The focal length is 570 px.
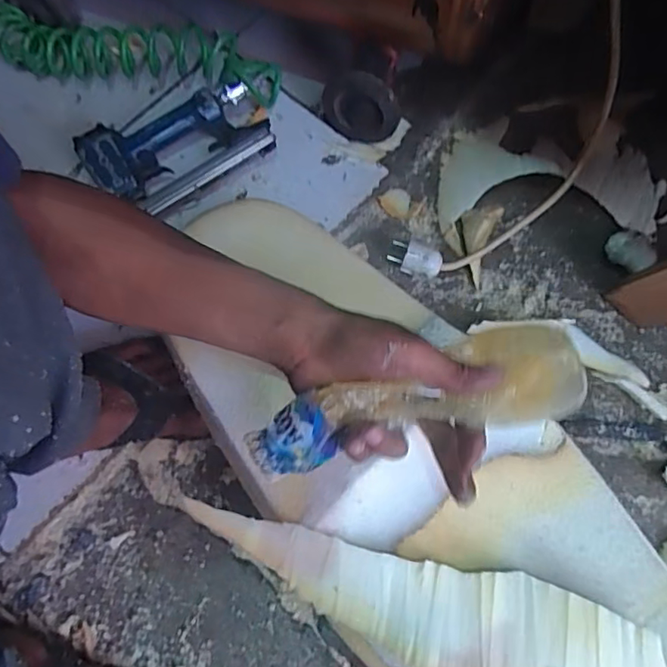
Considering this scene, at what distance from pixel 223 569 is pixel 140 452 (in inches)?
5.91

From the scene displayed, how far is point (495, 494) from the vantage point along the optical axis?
0.469 m

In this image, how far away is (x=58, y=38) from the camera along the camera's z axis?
71.5cm

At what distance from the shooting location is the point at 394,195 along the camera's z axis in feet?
2.309

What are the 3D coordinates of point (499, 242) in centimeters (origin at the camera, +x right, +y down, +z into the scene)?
(19.2, -10.5, 66.1)

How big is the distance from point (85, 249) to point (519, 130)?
0.571 m

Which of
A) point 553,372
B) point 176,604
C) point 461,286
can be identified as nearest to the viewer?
point 553,372

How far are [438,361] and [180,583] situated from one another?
1.225 feet

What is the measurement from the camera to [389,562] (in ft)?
1.429

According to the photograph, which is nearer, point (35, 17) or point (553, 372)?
point (553, 372)

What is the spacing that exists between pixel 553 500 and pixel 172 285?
1.133 ft

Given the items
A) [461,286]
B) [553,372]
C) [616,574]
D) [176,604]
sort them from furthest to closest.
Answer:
[461,286] → [176,604] → [616,574] → [553,372]

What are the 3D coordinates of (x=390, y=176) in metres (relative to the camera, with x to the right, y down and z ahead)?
(0.070, -0.191, 0.704)

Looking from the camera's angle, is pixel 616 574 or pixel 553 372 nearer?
pixel 553 372

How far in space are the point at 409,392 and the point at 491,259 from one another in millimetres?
352

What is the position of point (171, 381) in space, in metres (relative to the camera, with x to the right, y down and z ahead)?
(-0.167, 0.050, 0.593)

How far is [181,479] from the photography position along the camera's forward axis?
59.8 cm

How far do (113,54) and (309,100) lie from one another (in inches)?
9.90

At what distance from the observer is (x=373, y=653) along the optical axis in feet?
1.475

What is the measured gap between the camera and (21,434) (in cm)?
30.8

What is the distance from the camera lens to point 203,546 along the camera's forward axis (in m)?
0.570

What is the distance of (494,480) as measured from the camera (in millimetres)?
474

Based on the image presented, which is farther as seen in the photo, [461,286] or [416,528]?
[461,286]
